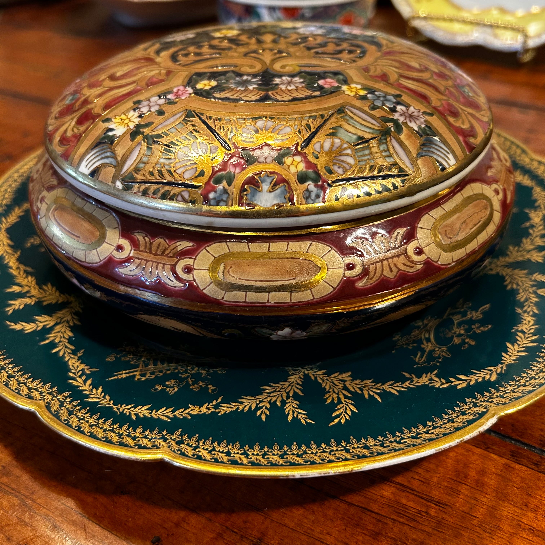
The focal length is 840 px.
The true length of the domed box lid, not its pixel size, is 16.0cm.
